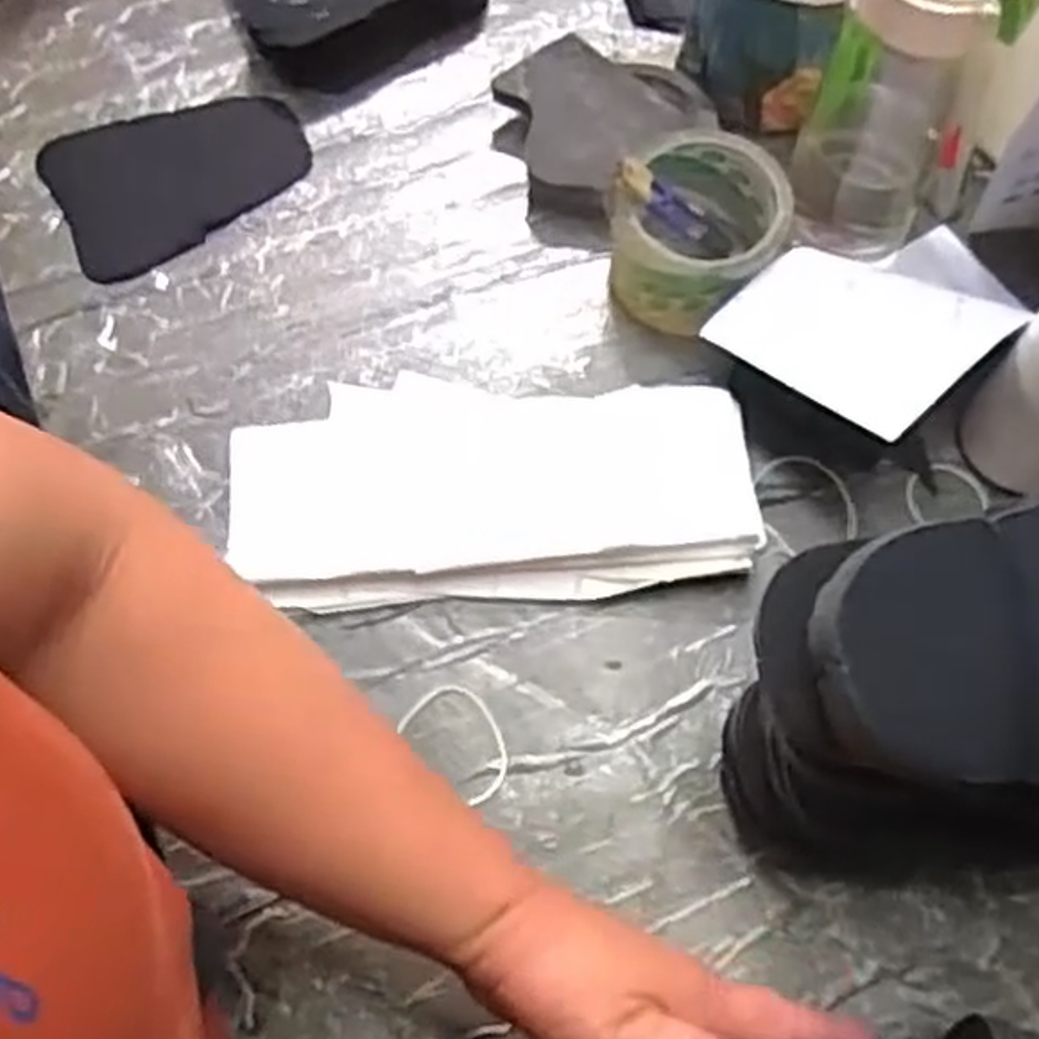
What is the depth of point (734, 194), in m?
0.60
